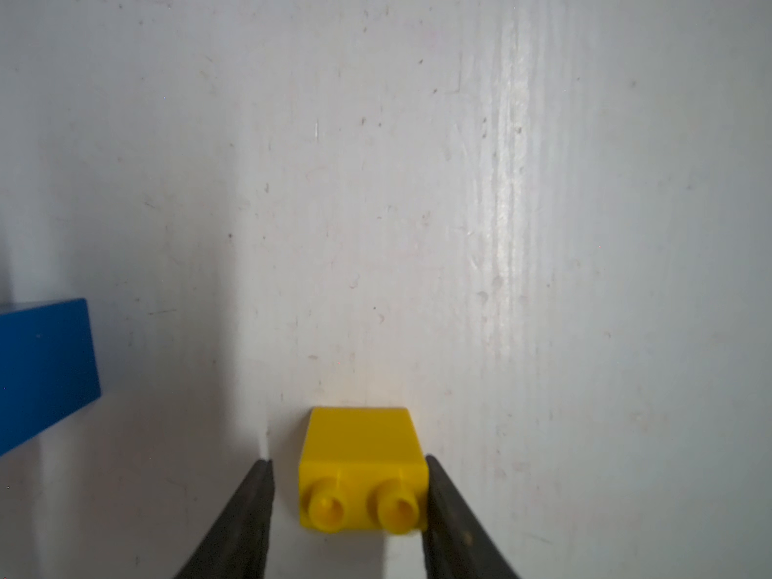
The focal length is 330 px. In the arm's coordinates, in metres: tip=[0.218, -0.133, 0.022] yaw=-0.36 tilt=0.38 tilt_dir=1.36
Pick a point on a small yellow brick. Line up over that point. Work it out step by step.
Small yellow brick: pixel (361, 468)
Going straight down, the gripper lands at: (342, 471)
Gap right in the picture: about 0.006 m
Gap up in the picture: about 0.011 m
Picture right, in the arm's axes = (cos(yaw), sin(yaw)) = (cos(-0.36), sin(-0.36)) = (0.936, -0.352)
Picture up, in the arm's axes = (-sin(yaw), cos(yaw)) = (0.352, 0.936)
Move = gap right * picture right + gap up * picture up = 0.006 * (0.936, -0.352) + 0.011 * (0.352, 0.936) = (0.009, 0.008) m
New position = tip + move = (0.218, -0.133) + (0.009, 0.008) = (0.227, -0.125) m
Length of the move = sqrt(0.009^2 + 0.008^2) = 0.012 m
Lined up before moving (within 0.02 m)? 0.012 < 0.02, so yes
